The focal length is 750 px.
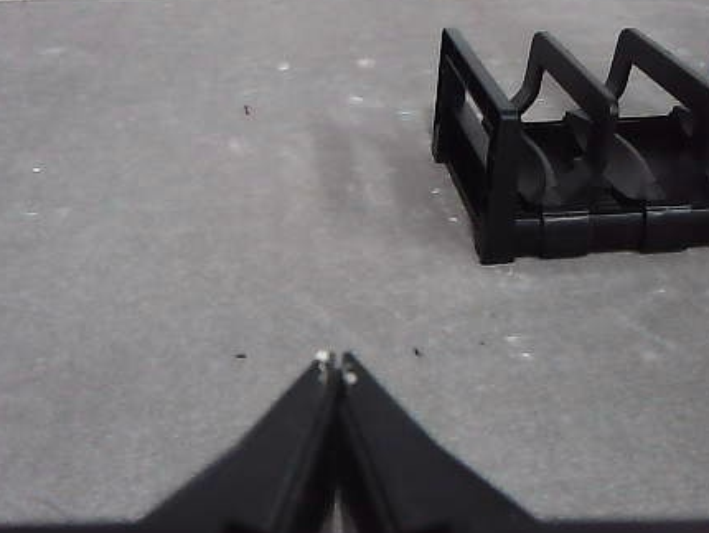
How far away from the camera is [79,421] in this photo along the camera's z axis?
281mm

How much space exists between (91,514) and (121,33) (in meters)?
0.495

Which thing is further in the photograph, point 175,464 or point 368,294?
point 368,294

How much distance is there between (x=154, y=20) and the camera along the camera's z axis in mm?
669

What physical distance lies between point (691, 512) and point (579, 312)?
105mm

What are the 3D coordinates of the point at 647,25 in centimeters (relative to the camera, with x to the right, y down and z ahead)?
(26.2, -21.6, 66.9)

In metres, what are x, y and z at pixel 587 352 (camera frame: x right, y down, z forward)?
(0.098, 0.036, 0.319)

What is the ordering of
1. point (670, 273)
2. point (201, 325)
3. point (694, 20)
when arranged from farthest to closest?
point (694, 20)
point (670, 273)
point (201, 325)

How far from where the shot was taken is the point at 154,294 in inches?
13.49

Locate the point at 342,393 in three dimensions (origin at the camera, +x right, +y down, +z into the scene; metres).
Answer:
(-0.002, 0.019, 0.113)

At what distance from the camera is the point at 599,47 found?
625 mm

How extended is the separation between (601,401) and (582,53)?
402 millimetres

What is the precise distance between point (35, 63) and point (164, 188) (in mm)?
241

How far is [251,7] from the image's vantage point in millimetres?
706

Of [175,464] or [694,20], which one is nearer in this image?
[175,464]

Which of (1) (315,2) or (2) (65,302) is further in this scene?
(1) (315,2)

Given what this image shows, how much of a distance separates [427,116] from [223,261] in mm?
209

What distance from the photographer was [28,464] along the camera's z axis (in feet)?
0.868

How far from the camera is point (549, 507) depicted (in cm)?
25.6

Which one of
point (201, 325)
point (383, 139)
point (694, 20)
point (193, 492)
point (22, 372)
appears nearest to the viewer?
point (193, 492)

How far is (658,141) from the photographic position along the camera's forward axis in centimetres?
45.1

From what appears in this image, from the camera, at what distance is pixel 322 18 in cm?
67.9

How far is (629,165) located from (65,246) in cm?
29.4
